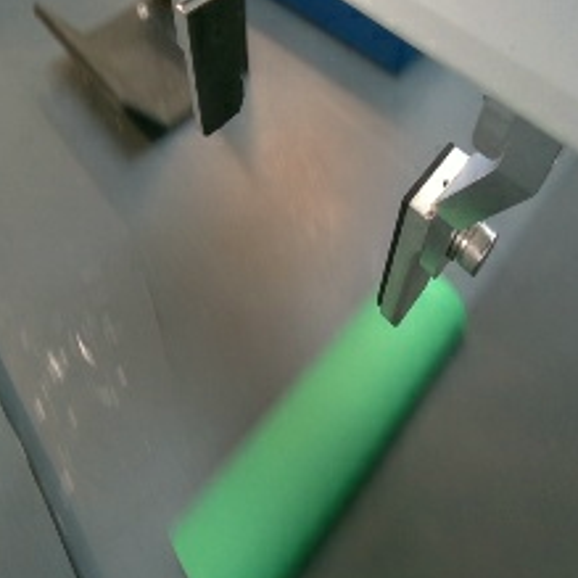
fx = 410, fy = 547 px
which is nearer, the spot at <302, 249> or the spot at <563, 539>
the spot at <563, 539>
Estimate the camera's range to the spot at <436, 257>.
about 4.6 in
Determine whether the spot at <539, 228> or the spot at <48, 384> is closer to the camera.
the spot at <48, 384>
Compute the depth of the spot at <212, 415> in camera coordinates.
about 8.1 in
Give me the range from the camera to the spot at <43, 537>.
about 6.7 in
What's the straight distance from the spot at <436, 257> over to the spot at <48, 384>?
about 7.7 in
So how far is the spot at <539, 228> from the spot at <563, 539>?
about 5.3 in
